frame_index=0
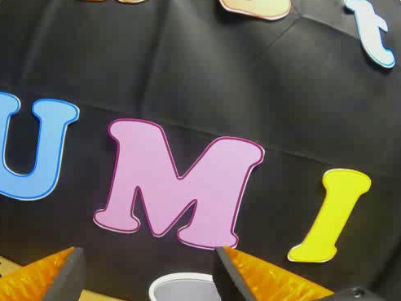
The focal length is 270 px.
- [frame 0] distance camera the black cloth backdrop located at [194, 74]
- 0.589 m
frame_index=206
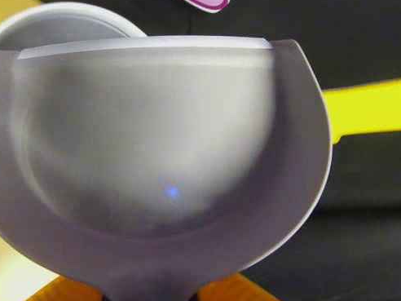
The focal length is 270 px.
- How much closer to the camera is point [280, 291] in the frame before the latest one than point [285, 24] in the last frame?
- 0.166 m
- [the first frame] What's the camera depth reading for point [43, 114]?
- 0.555 m
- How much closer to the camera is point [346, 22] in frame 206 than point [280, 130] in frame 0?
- 0.380 m
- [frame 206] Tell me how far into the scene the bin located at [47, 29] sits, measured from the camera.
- 0.242 m
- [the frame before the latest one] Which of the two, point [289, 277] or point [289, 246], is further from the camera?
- point [289, 246]
